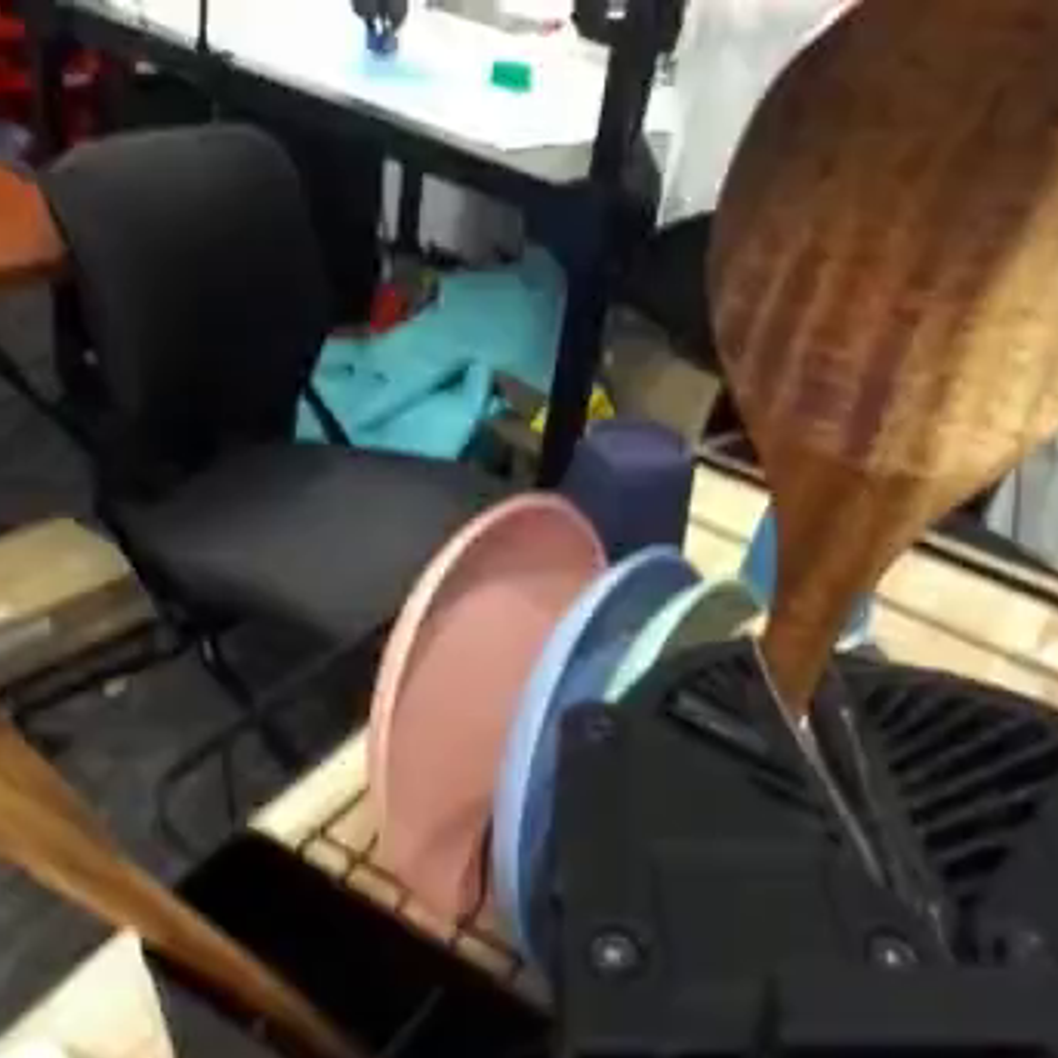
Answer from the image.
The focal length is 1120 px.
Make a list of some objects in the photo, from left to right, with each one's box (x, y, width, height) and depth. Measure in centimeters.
- black office chair: [40, 123, 466, 648]; 137.9 cm
- pink plate: [367, 494, 238, 425]; 45.1 cm
- blue plate: [490, 546, 210, 416]; 39.3 cm
- light blue cup: [740, 506, 130, 145]; 61.0 cm

